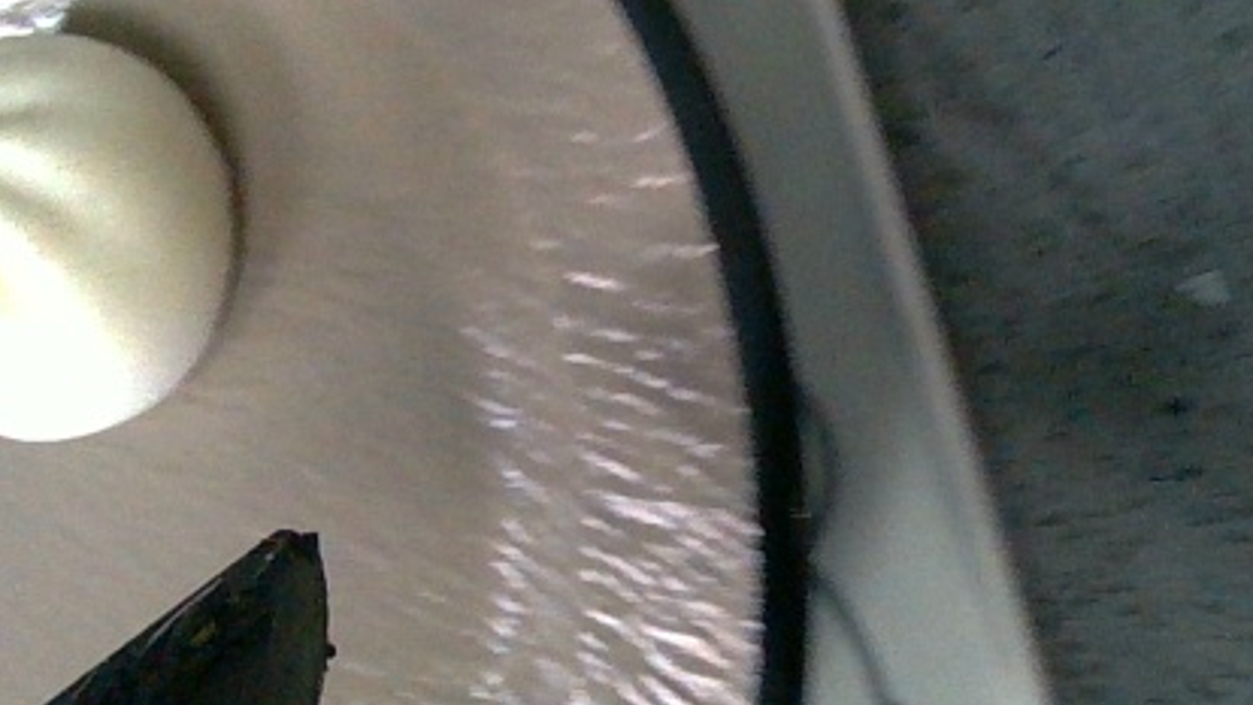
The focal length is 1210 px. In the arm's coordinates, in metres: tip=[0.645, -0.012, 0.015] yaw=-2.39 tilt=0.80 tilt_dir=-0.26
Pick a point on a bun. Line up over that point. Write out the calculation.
Bun: at (43, 273)
Going straight down, the gripper lands at: (978, 539)
Error right in the image ≈ -0.116 m
Error up in the image ≈ 0.033 m
Image right, in the arm's axes = (cos(yaw), sin(yaw)) = (cos(-2.39), sin(-2.39)) = (-0.731, -0.683)
Image up, in the arm's axes = (-sin(yaw), cos(yaw)) = (0.683, -0.731)
Move = error right × image right + error up × image up = -0.116 × (-0.731, -0.683) + 0.033 × (0.683, -0.731) = (0.107, 0.055) m
New position = tip + move = (0.645, -0.012) + (0.107, 0.055) = (0.752, 0.043) m
Length of the move = √(0.107² + 0.055²) = 0.120 m
Lined up to begin with (within 0.02 m)? 0.120 ≥ 0.02, so no
